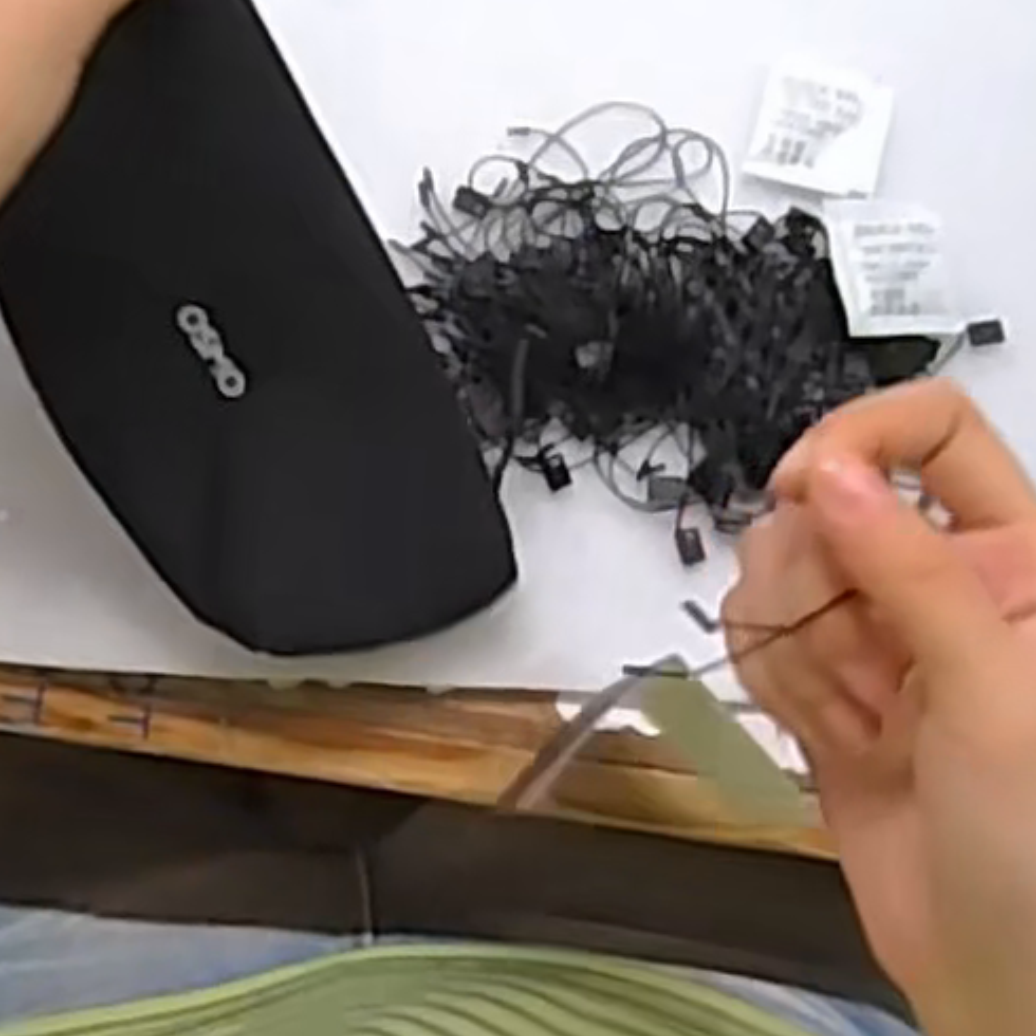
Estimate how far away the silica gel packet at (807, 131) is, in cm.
44.4
